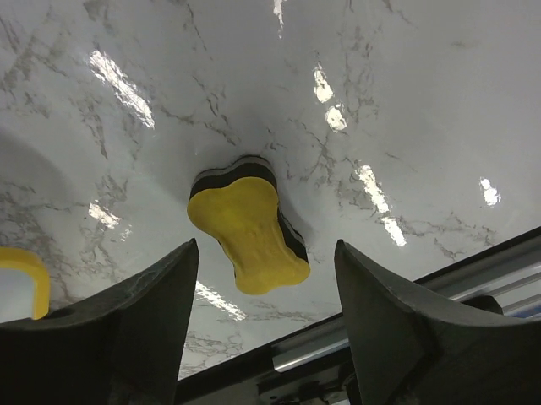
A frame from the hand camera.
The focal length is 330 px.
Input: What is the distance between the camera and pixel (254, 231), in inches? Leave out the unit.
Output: 5.7
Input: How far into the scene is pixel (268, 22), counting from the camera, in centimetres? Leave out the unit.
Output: 11.1
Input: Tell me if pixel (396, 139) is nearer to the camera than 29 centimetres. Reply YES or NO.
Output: YES.
